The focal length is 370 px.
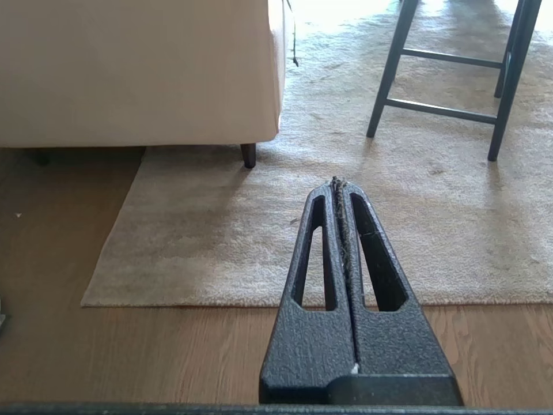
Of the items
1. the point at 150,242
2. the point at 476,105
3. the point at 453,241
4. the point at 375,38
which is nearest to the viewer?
the point at 453,241

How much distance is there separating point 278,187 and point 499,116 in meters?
0.643

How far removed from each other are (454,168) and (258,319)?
71.1 centimetres

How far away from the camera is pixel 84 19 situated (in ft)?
2.505

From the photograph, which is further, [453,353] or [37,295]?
[37,295]

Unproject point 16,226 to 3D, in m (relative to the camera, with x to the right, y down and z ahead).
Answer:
(-0.690, 0.052, 1.042)

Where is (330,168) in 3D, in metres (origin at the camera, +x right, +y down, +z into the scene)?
(0.160, -0.115, 1.087)

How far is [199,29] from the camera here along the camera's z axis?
76.2 centimetres

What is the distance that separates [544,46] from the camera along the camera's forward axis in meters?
1.484

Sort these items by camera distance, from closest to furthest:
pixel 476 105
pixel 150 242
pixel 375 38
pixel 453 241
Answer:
pixel 453 241 → pixel 150 242 → pixel 476 105 → pixel 375 38

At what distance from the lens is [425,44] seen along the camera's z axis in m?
1.550

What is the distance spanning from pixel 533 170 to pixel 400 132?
0.401m

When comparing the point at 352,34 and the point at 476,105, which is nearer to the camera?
the point at 476,105

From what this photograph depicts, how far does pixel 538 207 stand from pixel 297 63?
3.349 feet

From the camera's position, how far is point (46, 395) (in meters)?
0.710

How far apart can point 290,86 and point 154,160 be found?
56.7cm

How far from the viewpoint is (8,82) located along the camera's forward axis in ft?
2.892

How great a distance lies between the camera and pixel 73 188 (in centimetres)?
112.3

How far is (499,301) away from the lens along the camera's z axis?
77.1 centimetres

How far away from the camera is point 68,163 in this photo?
3.937 ft

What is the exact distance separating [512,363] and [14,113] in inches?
49.17

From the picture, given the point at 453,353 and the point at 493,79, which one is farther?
the point at 493,79

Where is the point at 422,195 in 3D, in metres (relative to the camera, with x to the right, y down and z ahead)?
(0.402, -0.032, 0.990)
